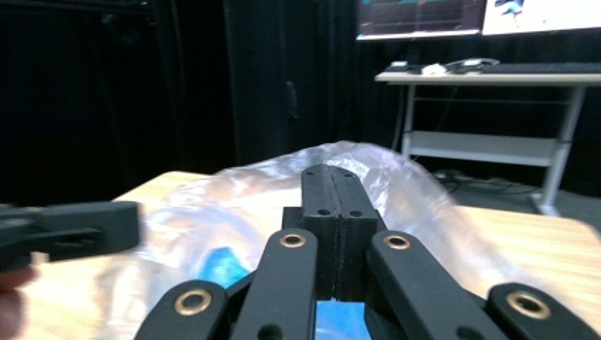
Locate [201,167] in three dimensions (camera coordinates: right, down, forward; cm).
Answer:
(-54.0, -1.0, 169.6)

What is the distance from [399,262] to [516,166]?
7.137ft

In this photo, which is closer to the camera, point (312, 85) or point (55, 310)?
point (55, 310)

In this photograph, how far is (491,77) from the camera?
1.219m

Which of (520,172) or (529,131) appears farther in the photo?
(520,172)

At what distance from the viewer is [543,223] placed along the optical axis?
453mm

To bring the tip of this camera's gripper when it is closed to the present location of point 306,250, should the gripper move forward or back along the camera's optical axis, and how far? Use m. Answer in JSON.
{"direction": "back", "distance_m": 0.045}

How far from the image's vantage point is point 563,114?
1455 millimetres

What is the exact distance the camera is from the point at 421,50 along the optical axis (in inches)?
67.66

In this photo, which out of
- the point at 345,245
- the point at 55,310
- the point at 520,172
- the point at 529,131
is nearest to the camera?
the point at 345,245

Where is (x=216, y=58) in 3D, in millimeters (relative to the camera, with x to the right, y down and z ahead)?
(-400, -530, 1467)

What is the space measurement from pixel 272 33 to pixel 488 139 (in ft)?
4.071

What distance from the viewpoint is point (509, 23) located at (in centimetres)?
142.6

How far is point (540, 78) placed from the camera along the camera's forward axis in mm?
1179

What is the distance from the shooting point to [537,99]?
158.5 cm

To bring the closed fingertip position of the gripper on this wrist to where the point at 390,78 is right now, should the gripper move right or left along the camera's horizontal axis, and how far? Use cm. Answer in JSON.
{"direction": "right", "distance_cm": 39.0}

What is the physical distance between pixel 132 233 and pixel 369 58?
2.006 m

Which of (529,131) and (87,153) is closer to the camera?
(87,153)

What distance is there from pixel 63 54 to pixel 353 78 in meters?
1.541

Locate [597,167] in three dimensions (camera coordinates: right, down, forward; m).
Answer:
(1.590, -0.010, 1.638)

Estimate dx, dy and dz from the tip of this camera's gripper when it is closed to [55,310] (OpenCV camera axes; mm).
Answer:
(-289, 156, 239)

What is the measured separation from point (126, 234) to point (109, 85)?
1.422 metres

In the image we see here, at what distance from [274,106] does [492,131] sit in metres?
1.245

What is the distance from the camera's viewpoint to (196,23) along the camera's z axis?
55.75 inches

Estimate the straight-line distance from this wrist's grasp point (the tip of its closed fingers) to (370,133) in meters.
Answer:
2.050

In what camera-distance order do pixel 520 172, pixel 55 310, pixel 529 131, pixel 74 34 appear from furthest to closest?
1. pixel 520 172
2. pixel 529 131
3. pixel 74 34
4. pixel 55 310

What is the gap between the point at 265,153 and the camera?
5.449 feet
